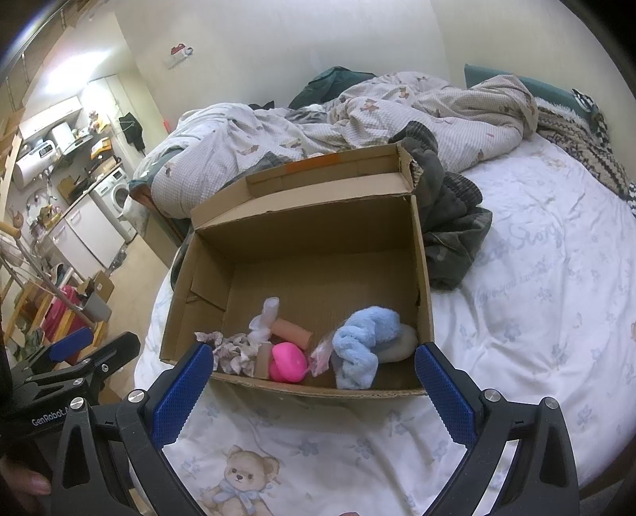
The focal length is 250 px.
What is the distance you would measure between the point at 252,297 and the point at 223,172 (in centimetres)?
37.5

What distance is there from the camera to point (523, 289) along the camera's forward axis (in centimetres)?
23.7

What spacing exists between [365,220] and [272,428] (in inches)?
10.15

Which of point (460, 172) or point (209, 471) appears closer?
point (209, 471)

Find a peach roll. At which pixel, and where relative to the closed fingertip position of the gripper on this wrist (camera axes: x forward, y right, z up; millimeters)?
[292, 331], offset (171, -31, -34)

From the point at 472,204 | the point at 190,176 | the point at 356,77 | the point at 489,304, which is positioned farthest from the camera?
the point at 356,77

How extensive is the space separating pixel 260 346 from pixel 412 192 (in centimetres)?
24.6

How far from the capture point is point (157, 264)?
1.64 metres

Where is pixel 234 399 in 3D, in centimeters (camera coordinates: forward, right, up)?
(26.4, -10.1, -15.6)

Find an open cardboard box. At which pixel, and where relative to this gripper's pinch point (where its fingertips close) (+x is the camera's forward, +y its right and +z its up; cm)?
[310,222], offset (14.7, -0.7, 9.7)

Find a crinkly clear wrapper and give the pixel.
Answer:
(322, 353)

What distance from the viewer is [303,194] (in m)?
0.32

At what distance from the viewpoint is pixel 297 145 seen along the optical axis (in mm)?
639

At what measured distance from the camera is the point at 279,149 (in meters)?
0.58

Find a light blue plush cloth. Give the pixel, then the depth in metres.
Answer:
(364, 345), 0.209 metres

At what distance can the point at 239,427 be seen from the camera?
0.24 meters

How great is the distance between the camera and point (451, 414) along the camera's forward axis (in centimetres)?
6.8

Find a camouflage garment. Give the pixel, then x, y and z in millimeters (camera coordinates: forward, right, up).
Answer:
(449, 230), at (279, 172, 58)

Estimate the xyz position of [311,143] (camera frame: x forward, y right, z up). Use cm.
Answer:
(57.5, -1.2, 34.5)

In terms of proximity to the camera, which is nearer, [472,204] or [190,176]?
[472,204]

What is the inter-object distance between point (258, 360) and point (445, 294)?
0.825 ft

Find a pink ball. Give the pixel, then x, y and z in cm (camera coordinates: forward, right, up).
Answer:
(286, 361), at (25.6, -3.2, -9.5)

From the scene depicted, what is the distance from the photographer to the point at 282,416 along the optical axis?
240mm
